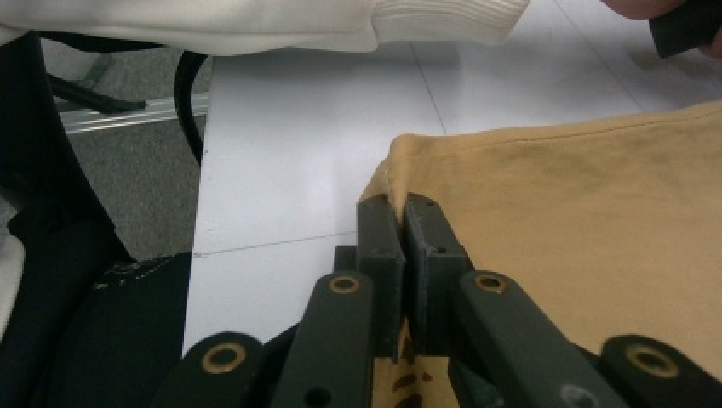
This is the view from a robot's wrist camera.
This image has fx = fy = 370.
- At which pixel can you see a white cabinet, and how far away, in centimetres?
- This image doesn't seem to have a white cabinet in it.
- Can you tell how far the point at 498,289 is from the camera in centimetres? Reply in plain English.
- The photo places the point at 498,289 at a depth of 6.9 centimetres.
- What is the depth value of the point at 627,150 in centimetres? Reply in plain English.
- Measured from the camera, the point at 627,150 is 15.5 centimetres away.
